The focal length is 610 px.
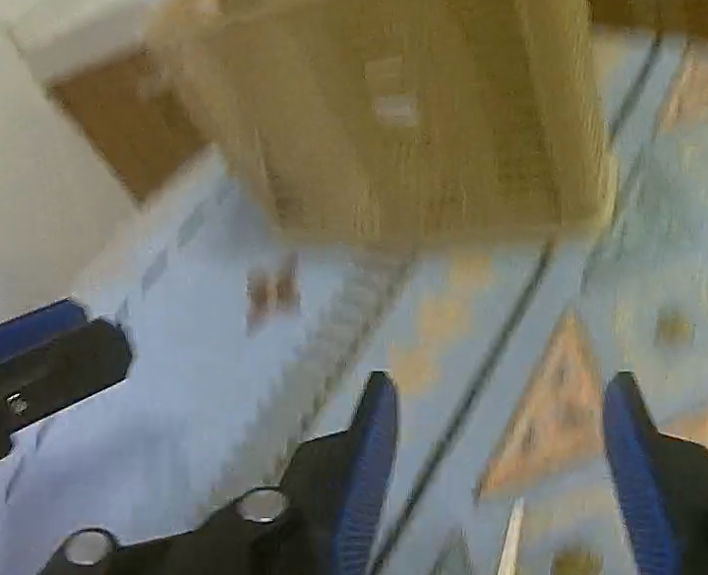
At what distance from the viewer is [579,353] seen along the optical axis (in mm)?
230

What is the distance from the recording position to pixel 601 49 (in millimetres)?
343

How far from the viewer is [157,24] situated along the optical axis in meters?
0.253

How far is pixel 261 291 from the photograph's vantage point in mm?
332

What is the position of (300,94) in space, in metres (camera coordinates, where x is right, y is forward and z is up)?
(-0.024, 0.238, 0.077)

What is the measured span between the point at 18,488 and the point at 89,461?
7.3 centimetres

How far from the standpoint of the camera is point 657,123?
0.286m

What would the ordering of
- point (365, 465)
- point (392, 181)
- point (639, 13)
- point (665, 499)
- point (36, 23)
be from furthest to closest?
1. point (36, 23)
2. point (639, 13)
3. point (392, 181)
4. point (365, 465)
5. point (665, 499)

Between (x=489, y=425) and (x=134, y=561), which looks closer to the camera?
(x=134, y=561)

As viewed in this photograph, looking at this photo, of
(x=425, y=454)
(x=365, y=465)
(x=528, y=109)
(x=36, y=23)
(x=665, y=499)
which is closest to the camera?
(x=665, y=499)

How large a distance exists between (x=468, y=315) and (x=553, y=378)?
0.052 m

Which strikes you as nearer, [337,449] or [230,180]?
[337,449]

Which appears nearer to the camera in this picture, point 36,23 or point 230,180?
point 230,180

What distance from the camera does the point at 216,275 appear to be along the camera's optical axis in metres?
0.357

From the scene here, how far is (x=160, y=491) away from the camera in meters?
0.279

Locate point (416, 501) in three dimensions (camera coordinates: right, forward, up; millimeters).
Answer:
(21, 224, -83)

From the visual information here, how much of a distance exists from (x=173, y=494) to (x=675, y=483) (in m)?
0.249

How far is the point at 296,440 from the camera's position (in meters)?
0.264

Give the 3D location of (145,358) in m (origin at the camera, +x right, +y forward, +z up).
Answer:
(-0.125, 0.342, -0.042)

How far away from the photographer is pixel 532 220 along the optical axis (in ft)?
0.846

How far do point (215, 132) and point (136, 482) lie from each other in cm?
17.9

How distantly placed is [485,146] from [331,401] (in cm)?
12.9

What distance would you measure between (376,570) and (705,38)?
0.415 meters
